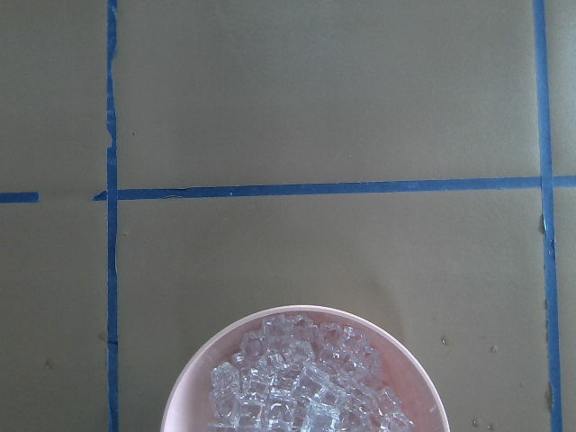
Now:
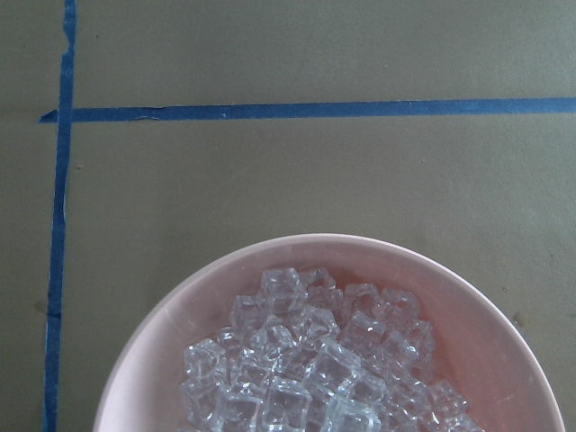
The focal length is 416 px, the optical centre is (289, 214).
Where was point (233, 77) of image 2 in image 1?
[237, 165]
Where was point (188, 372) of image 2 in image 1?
[213, 385]
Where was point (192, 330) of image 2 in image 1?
[215, 358]
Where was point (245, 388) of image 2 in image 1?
[253, 396]
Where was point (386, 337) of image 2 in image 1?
[347, 360]
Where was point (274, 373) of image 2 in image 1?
[272, 385]
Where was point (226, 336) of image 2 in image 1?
[238, 359]
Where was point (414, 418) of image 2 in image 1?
[365, 413]
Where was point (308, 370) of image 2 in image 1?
[295, 383]
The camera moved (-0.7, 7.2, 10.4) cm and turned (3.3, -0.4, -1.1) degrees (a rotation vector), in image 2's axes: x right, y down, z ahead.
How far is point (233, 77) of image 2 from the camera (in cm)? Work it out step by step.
In image 1: (237, 165)
Lens distortion: small
Without the rotation = (237, 165) rotated by (-3.3, 0.4, 1.1) degrees = (241, 188)
Shift in y = 188 - 77 = 111 px
Pixels from centre = 188 - 214 = -26 px
Depth = (focal length × move down - pixels from centre × move ahead) / shift = (416 × 7.2 - (-26) × 10.4) / 111 = (2995.2 - (-270.4)) / 111 = 3265.6 / 111 = 29.4 cm
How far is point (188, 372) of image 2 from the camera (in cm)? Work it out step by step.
In image 1: (213, 385)
Lens distortion: small
Without the rotation = (213, 385) rotated by (-3.3, 0.4, 1.1) degrees = (210, 412)
Shift in y = 412 - 372 = 40 px
Pixels from centre = 412 - 214 = 198 px
Depth = (focal length × move down - pixels from centre × move ahead) / shift = (416 × 7.2 - 198 × 10.4) / 40 = (2995.2 - 2059.2) / 40 = 936 / 40 = 23.4 cm
